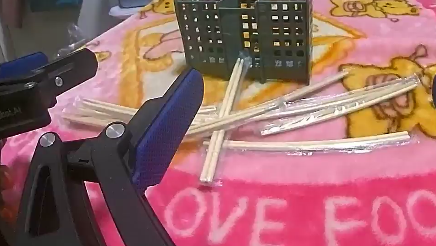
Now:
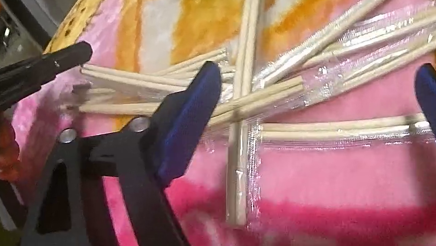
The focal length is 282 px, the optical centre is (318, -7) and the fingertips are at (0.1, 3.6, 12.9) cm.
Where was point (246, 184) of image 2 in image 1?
[216, 164]
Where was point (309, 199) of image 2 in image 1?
[264, 179]
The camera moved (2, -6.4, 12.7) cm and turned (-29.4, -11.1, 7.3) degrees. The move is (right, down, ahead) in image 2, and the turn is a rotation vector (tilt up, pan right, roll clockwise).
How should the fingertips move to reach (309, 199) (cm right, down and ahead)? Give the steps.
In image 1: (264, 179)
Lens distortion: large, but it mostly cancels out here
Without the rotation = (264, 179) rotated by (29.4, 11.1, -7.3) degrees = (336, 13)
Shift in y = 13 − 199 = -186 px
Pixels from centre = 13 − (-7) = 20 px
Depth = (focal length × move down − pixels from centre × move ahead) / shift = (282 × (-6.4) − 20 × 12.7) / (-186) = (-1804.8 − 254) / (-186) = -2058.8 / (-186) = 11.1 cm
Right of the camera ≈ -0.4 cm
Down from the camera ≈ 10.1 cm
From the fingertips = (right, down, depth) − fingertips = (-0.4, 10.1, 11.1) − (0.1, 3.6, 12.9) = (-0.5, 6.5, -1.8) cm
If I closed now, would that point be between the fingertips? no
